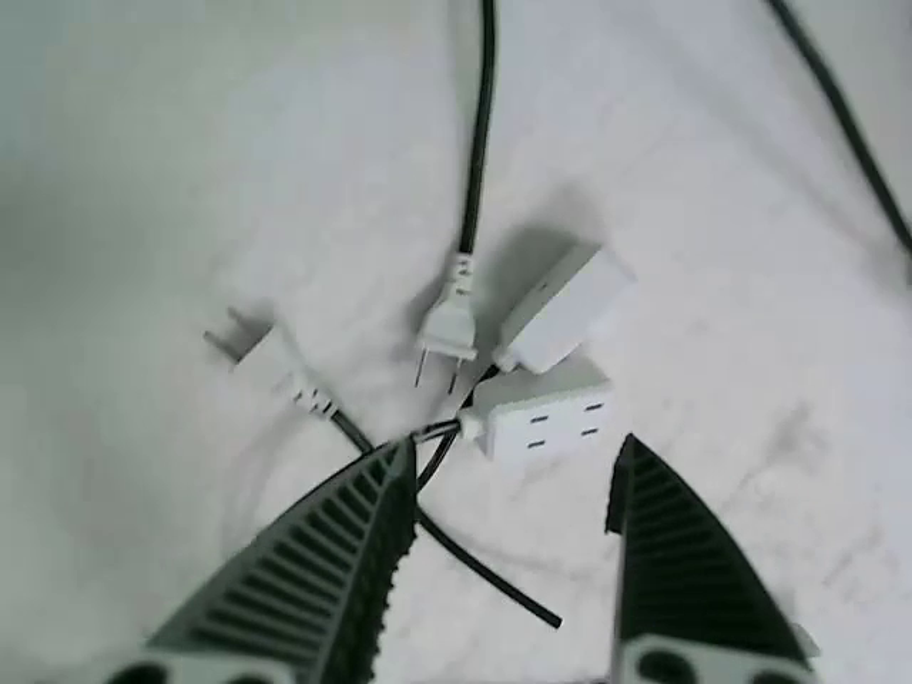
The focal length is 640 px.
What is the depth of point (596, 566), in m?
0.27
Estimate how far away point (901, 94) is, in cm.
24.1
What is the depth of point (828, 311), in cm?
25.6
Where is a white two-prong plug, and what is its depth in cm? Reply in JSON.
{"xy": [448, 328], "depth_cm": 23.4}
